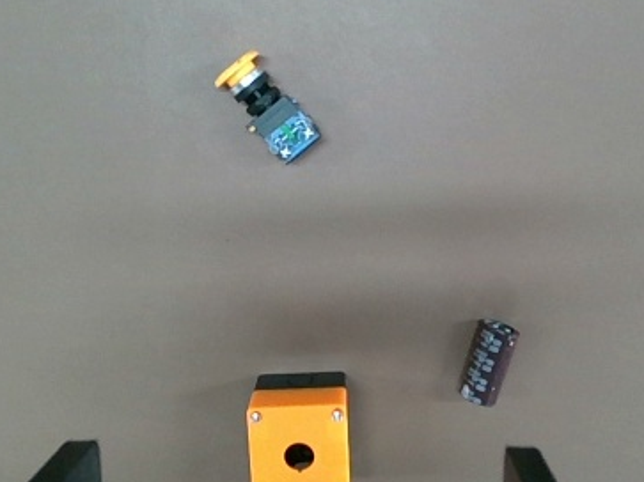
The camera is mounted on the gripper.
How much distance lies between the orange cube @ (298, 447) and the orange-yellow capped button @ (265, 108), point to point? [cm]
25.0 centimeters
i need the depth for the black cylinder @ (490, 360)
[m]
0.524 meters
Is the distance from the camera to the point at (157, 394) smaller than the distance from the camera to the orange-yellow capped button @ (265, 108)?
nope
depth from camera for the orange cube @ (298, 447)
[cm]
51.8 centimeters
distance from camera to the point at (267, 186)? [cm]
52.5 centimeters
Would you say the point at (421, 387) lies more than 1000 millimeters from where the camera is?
nope
